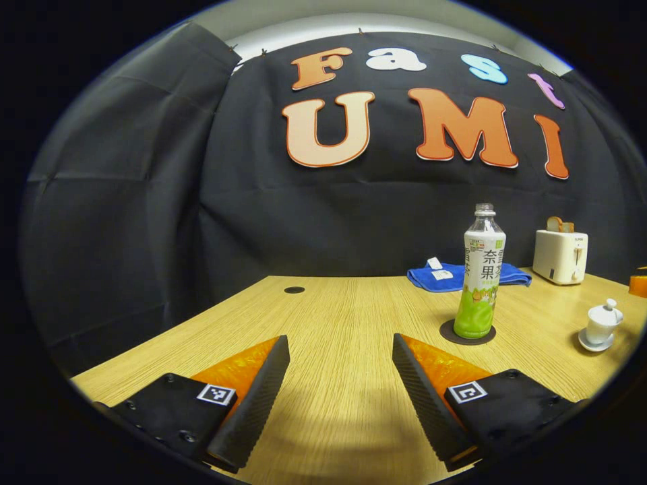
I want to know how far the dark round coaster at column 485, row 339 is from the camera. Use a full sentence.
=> In camera coordinates, the dark round coaster at column 485, row 339 has a depth of 221 mm.
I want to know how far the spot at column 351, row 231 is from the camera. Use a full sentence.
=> In camera coordinates, the spot at column 351, row 231 has a depth of 642 mm.
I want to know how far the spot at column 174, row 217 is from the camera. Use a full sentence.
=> In camera coordinates, the spot at column 174, row 217 has a depth of 560 mm.
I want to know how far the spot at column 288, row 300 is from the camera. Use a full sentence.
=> In camera coordinates, the spot at column 288, row 300 has a depth of 486 mm.
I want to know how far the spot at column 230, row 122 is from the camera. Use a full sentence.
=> In camera coordinates, the spot at column 230, row 122 has a depth of 645 mm.
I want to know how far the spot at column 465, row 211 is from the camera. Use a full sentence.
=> In camera coordinates, the spot at column 465, row 211 has a depth of 553 mm.
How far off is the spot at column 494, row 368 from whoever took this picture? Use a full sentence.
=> Looking through the camera, the spot at column 494, row 368 is about 151 mm away.
